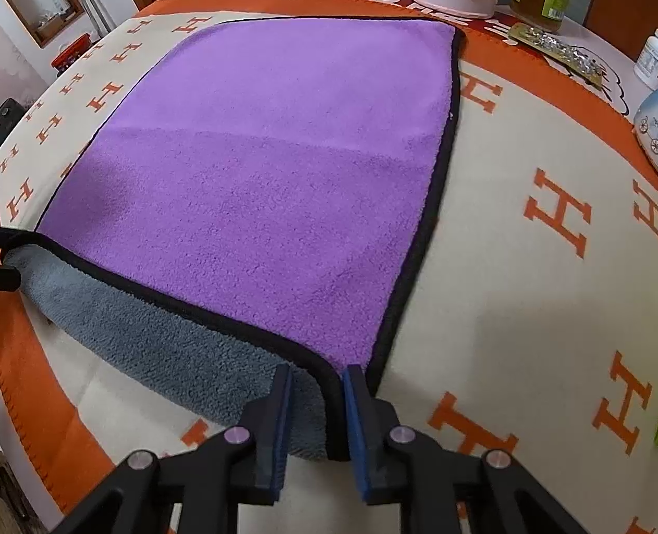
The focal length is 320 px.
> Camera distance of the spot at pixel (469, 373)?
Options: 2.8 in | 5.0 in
5.0 in
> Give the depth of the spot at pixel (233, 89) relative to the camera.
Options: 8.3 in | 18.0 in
8.3 in
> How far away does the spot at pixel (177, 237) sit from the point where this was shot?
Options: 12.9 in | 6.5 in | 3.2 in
6.5 in
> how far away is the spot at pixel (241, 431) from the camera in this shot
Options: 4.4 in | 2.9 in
2.9 in
